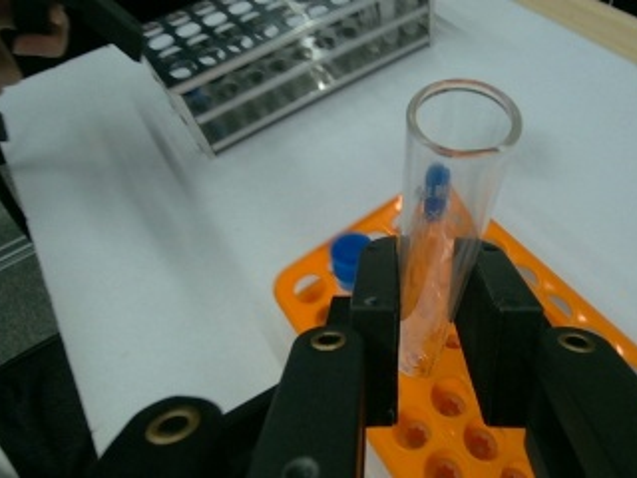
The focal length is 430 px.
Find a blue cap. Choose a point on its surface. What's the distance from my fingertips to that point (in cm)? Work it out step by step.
Where the fingertips would meet: pixel (417, 272), depth ≈ 11.2 cm
Blue cap: pixel (347, 245), depth ≈ 15.3 cm
Forward = object depth − fingertip depth = 15.3 − 11.2 = 4.1 cm
Right of the fingertips ≈ -2.2 cm
Down from the fingertips ≈ -0.6 cm
Total distance = √(forward² + right² + down²) = √(4.1² + (-2.2)² + (-0.6)²) = 4.7 cm
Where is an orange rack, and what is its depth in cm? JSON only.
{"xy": [440, 443], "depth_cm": 18.5}
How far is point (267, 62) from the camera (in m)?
0.354
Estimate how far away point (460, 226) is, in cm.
6.8
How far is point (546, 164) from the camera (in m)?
0.330
